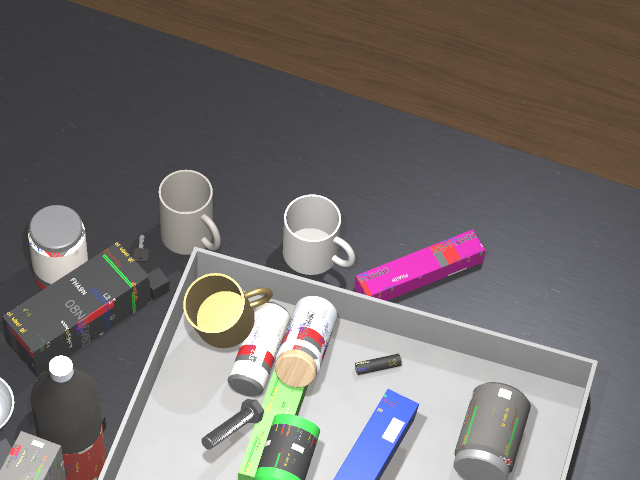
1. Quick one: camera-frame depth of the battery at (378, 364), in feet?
about 9.7 ft
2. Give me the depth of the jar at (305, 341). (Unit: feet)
about 9.5 ft
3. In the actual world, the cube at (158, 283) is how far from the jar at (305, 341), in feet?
about 0.9 ft
